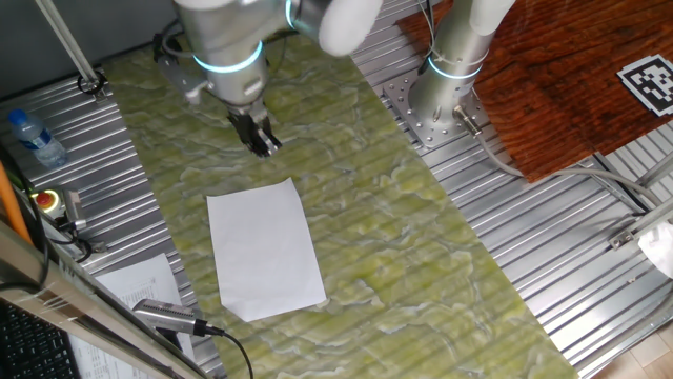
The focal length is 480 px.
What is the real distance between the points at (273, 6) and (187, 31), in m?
0.115
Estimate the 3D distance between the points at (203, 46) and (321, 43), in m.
0.155
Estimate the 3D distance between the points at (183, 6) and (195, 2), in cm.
2.1
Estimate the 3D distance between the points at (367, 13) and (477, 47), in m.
0.468
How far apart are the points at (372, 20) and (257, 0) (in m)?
0.151
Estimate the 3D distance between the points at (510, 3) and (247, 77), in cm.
54.3
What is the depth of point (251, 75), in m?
0.708
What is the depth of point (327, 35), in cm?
60.7
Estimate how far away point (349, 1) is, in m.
0.587
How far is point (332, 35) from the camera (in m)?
0.605
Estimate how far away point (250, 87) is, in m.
0.728
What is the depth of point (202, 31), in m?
0.608
